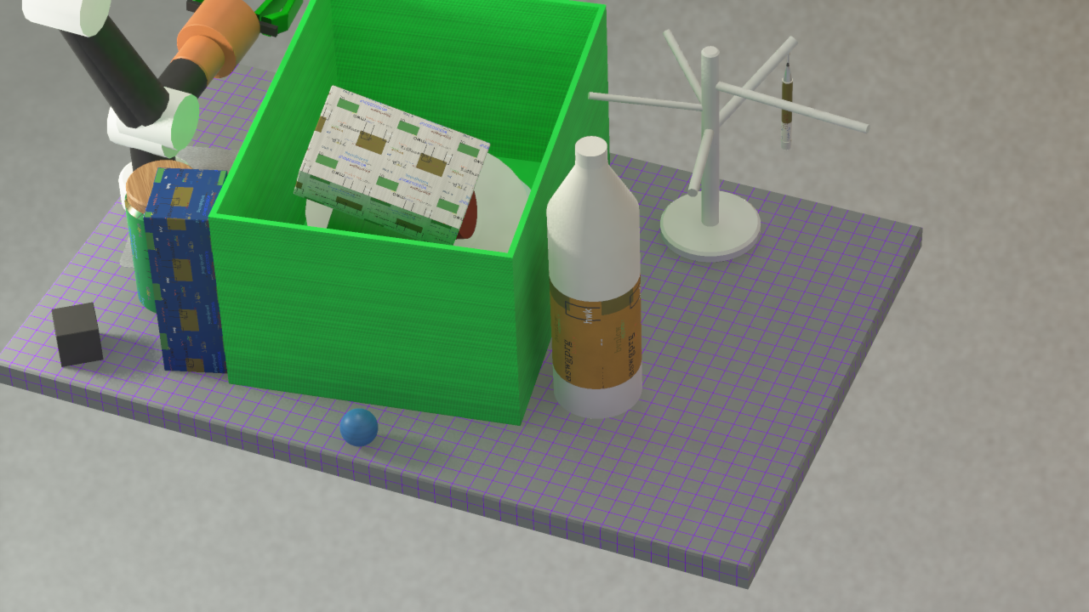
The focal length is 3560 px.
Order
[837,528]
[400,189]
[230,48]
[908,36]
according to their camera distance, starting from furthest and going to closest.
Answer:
[908,36] > [837,528] > [230,48] > [400,189]

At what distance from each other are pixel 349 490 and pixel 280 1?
2.507 feet

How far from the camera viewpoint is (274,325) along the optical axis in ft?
11.441

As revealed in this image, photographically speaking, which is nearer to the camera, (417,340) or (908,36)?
(417,340)

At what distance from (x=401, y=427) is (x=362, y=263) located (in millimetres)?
191

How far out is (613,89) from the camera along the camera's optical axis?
4.921 metres

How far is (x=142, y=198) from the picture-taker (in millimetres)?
3542

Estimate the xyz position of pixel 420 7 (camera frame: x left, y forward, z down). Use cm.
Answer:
(12.8, 369.2, -31.0)

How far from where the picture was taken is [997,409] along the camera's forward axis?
14.521 feet

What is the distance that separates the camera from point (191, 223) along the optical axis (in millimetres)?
3438

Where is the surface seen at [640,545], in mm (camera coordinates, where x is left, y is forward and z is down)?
(-91, 3385, 227)

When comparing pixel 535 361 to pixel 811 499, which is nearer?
pixel 535 361

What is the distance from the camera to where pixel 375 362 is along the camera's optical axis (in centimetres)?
348.9

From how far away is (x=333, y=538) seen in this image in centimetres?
429.5

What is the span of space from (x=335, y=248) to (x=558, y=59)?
1.367ft

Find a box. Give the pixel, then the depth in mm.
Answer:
[390,167], 3415 mm

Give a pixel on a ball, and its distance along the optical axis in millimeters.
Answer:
(359, 427), 3460 millimeters

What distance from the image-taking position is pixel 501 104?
12.317 feet

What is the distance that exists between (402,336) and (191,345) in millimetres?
233
